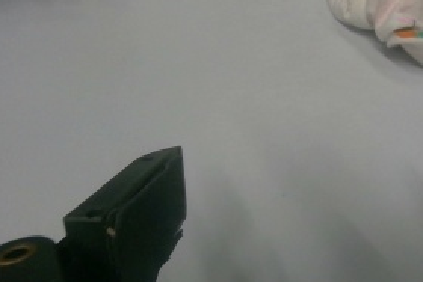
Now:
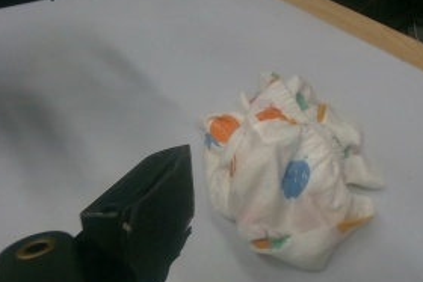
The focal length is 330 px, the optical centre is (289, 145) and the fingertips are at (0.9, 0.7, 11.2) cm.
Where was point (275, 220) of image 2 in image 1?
[422, 14]
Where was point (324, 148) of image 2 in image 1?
out of view
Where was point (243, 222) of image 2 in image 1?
[386, 14]
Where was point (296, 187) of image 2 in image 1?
out of view
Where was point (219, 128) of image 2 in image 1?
out of view
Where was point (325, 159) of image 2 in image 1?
out of view
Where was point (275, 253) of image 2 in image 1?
[420, 44]
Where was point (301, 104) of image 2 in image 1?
out of view
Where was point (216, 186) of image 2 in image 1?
out of view
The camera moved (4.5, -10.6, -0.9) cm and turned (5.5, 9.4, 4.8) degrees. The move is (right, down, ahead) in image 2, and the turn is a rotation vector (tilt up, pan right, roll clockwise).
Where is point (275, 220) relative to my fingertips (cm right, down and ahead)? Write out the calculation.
In image 1: (422, 14)
Lens distortion: small
Corrected for the turn = (422, 14) rotated by (-5.5, -9.4, -4.8) degrees = (350, 47)
Disparity in y = 47 - 220 = -173 px
Pixels from centre = 47 - 145 = -98 px
Depth = (focal length * move down - pixels from centre * move ahead) / disparity = (330 * (-10.6) - (-98) * (-0.9)) / (-173) = (-3498 - 88.2) / (-173) = -3586.2 / (-173) = 20.7 cm
Right of the camera = (x - centre x) * depth / focal length = (275 - 289) * 20.7 / 330 = -0.9 cm
Down from the camera = (y - centre y) * depth / focal length = (220 - 145) * 20.7 / 330 = 4.7 cm
Offset = (right, down, depth) - fingertips = (-0.9, 4.7, 20.7) - (0.9, 0.7, 11.2) = (-1.8, 4.0, 9.5) cm
Between the fingers? no
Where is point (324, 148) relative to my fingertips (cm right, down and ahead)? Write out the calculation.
In image 1: out of view, so can't triangulate
Depth by eye ~ 22.3 cm
Right of the camera = (x - centre x) * depth / focal length = (324 - 289) * 22.3 / 330 = 2.4 cm
Down from the camera = (y - centre y) * depth / focal length = (148 - 145) * 22.3 / 330 = 0.2 cm
Offset = (right, down, depth) - fingertips = (2.4, 0.2, 22.3) - (0.9, 0.7, 11.2) = (1.5, -0.5, 11.1) cm
Between the fingers? no
